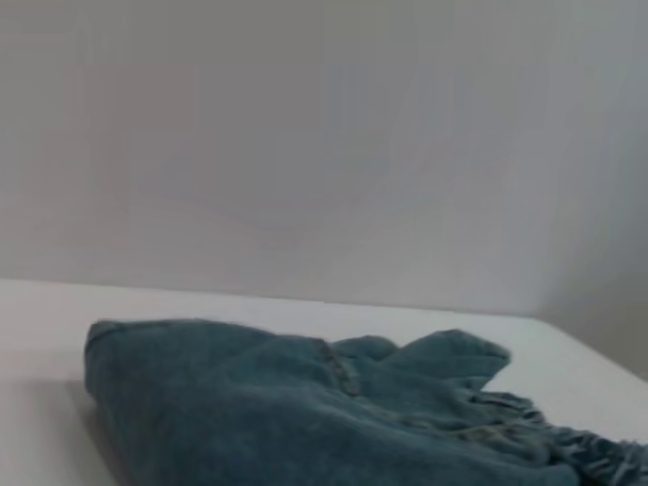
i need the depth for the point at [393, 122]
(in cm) 39.4 cm
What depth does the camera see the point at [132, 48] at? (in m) 0.314 m
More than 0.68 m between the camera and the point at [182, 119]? no
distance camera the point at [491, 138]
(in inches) 17.1 in
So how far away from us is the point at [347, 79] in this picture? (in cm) 36.8 cm
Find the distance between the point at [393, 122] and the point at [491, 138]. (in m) 0.084 m
